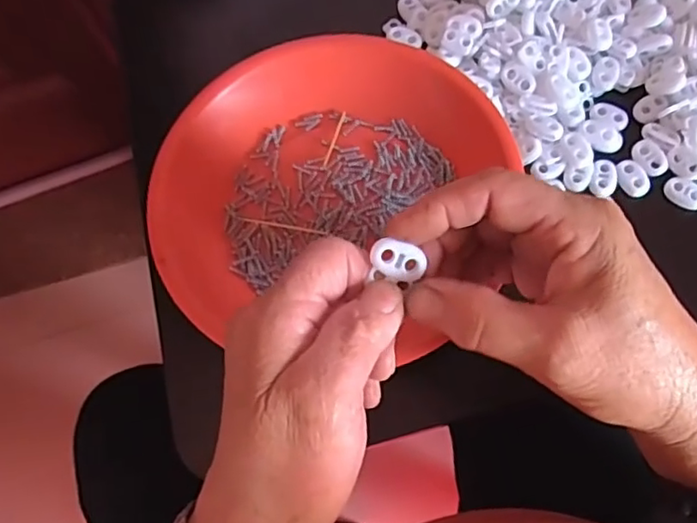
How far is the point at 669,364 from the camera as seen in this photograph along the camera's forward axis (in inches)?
8.05

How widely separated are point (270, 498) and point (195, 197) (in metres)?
0.190

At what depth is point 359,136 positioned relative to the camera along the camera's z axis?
0.361 m

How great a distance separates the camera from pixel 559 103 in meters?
0.343

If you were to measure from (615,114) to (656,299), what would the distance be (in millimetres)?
179

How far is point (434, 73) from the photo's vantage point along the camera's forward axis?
1.152 ft

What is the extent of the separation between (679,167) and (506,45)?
122 mm

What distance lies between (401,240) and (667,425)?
119 mm

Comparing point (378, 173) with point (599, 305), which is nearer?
point (599, 305)

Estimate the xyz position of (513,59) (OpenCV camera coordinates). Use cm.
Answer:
(9.7, -11.9, 35.0)

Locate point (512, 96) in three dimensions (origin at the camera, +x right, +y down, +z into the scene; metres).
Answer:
(0.097, -0.097, 0.351)

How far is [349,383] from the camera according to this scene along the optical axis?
20.3 cm

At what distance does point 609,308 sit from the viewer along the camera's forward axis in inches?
7.96

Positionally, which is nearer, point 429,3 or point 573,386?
point 573,386

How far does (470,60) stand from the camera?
361mm

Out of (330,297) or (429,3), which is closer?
(330,297)

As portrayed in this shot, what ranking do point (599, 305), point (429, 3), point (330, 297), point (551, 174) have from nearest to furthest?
point (599, 305) → point (330, 297) → point (551, 174) → point (429, 3)

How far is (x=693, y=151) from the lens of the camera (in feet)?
1.074

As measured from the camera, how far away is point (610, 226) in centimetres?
20.8

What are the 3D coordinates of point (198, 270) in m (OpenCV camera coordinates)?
(-0.078, 0.005, 0.325)

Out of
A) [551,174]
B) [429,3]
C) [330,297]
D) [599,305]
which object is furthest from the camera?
[429,3]

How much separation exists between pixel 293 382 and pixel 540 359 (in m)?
0.085
